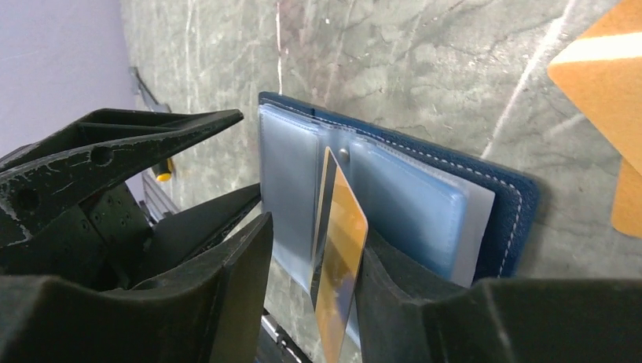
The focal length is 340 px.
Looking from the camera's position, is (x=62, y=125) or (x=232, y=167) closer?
(x=232, y=167)

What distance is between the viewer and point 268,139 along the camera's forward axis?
185mm

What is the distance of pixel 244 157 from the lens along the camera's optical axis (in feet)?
0.83

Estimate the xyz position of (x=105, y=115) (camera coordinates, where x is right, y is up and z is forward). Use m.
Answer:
(-0.119, 0.036, 0.188)

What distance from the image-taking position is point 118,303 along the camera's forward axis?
0.138 feet

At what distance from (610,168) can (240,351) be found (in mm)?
103

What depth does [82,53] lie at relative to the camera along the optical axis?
0.55 metres

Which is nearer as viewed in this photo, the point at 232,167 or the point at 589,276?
the point at 589,276

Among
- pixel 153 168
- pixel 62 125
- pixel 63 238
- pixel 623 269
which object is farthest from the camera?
pixel 62 125

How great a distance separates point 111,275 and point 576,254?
19.6 centimetres

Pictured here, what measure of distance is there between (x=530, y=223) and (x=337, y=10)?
11.0 cm

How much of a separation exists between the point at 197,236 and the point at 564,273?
0.555ft

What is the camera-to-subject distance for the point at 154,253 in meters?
0.19

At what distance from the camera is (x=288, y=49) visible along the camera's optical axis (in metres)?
0.18

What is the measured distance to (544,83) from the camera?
87 millimetres

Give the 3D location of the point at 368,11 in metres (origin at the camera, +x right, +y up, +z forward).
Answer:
(0.018, 0.065, 0.129)

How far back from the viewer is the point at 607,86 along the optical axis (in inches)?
2.96

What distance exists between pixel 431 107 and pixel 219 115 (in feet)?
0.40

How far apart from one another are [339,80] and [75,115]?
0.60 metres

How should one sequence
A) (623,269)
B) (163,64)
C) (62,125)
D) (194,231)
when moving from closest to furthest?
(623,269), (194,231), (163,64), (62,125)

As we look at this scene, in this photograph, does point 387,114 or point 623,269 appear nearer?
point 623,269

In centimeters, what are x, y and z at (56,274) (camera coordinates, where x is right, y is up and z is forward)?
(-10.6, -3.7, 13.7)

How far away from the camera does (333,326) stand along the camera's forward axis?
141mm
